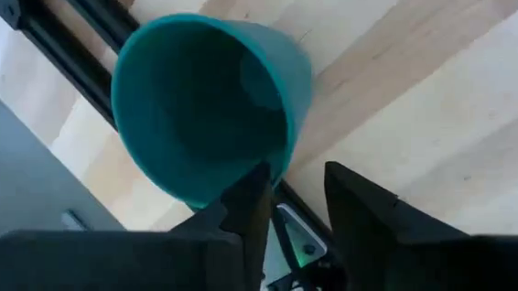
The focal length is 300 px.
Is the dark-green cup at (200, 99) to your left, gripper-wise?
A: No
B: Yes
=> B
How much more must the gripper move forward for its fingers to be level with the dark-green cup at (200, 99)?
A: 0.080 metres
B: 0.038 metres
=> A
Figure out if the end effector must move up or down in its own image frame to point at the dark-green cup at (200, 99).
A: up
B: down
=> A
